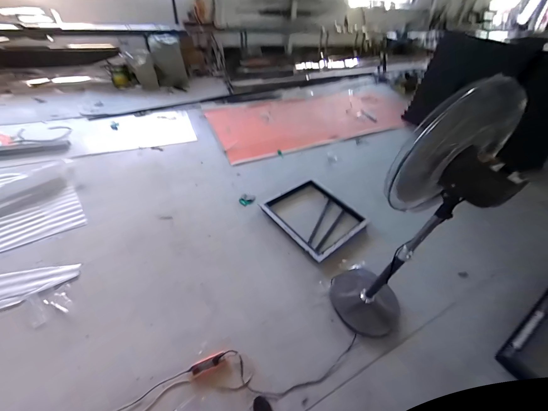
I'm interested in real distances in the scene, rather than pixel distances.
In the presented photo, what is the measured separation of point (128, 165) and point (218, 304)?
1781mm

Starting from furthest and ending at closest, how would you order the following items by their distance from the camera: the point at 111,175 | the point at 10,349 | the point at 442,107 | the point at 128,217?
the point at 111,175
the point at 128,217
the point at 10,349
the point at 442,107

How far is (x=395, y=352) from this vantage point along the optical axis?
133.3 cm

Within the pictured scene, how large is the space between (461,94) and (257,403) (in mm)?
1525

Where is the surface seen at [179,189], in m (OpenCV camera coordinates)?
(-0.910, -0.153, 2.221)

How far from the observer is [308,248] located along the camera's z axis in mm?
1808

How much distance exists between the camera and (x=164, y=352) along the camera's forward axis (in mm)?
1315

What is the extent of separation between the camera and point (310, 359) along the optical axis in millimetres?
1474

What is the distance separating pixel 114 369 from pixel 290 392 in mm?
901

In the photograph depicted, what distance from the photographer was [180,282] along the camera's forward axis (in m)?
1.53

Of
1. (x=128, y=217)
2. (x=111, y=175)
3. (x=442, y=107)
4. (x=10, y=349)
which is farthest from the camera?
(x=111, y=175)

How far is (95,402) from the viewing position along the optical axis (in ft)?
3.52

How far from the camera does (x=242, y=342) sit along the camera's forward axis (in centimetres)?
149.8

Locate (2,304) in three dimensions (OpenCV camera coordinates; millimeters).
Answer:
(-1615, 590, 1372)

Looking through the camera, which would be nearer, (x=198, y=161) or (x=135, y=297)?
(x=135, y=297)

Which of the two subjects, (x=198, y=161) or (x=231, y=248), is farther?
(x=198, y=161)

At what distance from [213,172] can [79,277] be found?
154.5 cm

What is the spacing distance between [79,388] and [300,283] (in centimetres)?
126.1

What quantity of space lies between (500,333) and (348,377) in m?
0.96

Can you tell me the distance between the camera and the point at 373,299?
1.45 m

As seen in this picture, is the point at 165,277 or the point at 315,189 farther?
the point at 315,189

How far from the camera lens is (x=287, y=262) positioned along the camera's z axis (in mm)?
1676

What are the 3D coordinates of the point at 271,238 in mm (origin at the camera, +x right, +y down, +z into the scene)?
(-20, 248, 1744)
